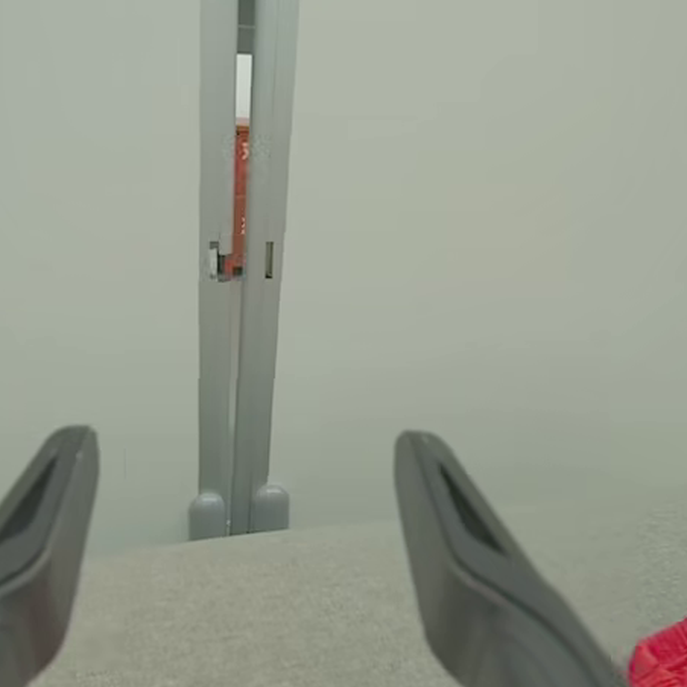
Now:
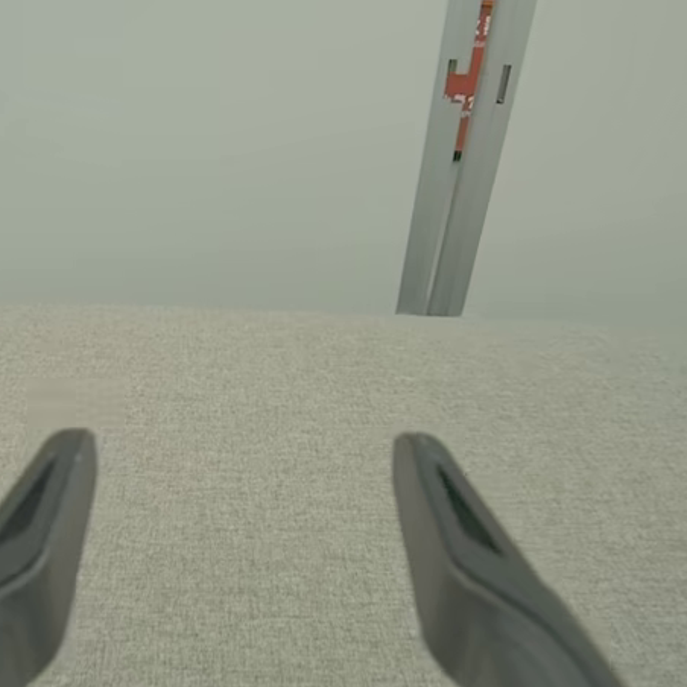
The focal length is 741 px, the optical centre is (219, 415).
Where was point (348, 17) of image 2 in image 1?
[98, 217]
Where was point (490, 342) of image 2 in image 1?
[271, 597]
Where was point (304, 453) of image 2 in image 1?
out of view
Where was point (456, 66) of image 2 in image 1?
[218, 254]
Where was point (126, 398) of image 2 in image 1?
out of view
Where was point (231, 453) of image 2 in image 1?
out of view
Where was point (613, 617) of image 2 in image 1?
out of view
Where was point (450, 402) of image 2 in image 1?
out of view
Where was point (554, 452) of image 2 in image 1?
out of view
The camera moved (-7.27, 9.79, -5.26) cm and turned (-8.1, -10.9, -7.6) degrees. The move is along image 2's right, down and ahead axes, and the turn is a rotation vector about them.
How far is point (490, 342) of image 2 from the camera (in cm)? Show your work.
Same point in image 1: (271, 597)
Lens distortion: small
Without the rotation = (271, 597) rotated by (8.1, 10.9, 7.6) degrees = (395, 507)
Parallax in y = 507 − 342 = 165 px
Pixels from centre = 507 − 415 = 92 px
Depth = (focal length × move down − pixels from centre × move ahead) / parallax = (741 × 9.79 − 92 × (-5.26)) / 165 = (7254.39 − (-483.92)) / 165 = 7738.31 / 165 = 46.9 cm
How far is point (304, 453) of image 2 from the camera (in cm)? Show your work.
Same point in image 1: out of view, so can't triangulate
Estimated depth ≈ 34.2 cm
